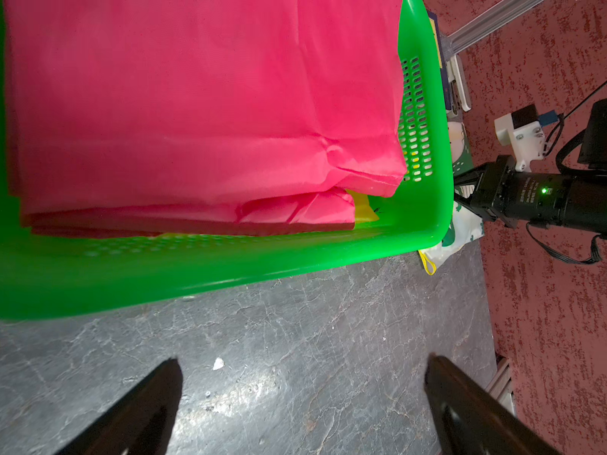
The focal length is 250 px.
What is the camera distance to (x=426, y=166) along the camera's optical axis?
0.944ft

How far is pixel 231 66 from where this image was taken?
0.141 metres

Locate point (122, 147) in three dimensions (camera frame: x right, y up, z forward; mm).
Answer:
(-78, 32, 110)

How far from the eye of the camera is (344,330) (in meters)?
0.293

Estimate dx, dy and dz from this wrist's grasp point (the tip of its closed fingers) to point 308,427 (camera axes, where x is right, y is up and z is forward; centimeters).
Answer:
(0.5, -13.3, 15.5)

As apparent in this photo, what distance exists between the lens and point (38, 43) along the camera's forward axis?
100 millimetres

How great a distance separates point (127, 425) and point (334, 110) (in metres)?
0.185

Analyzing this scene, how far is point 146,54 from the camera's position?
119 mm

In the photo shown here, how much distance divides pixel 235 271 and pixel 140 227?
0.173 feet

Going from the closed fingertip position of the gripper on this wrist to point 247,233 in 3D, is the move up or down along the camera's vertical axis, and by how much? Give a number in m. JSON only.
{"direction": "up", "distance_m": 0.046}

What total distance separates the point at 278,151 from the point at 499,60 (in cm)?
71.1

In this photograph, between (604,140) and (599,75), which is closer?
(604,140)

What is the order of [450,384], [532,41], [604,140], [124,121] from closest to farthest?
1. [450,384]
2. [124,121]
3. [604,140]
4. [532,41]

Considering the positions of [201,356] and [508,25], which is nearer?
[201,356]

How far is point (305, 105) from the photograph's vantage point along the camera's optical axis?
164 mm

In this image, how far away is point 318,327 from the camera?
0.270 metres

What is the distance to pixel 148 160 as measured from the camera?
11.5 cm

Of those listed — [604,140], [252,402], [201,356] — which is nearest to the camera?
[201,356]

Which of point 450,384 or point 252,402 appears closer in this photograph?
point 450,384

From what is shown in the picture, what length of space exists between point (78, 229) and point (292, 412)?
8.83 inches

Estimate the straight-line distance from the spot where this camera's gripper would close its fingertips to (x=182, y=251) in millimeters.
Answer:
70

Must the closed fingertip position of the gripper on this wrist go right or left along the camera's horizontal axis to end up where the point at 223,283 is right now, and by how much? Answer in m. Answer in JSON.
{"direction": "left", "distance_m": 0.037}

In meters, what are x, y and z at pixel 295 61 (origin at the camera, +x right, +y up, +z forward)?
(-0.005, 0.102, 0.166)

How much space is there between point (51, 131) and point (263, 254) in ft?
0.319

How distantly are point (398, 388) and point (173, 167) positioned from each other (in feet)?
1.210

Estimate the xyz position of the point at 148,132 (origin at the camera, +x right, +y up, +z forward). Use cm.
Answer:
(-7.0, 4.0, 11.5)

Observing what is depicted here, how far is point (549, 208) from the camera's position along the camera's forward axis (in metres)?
0.297
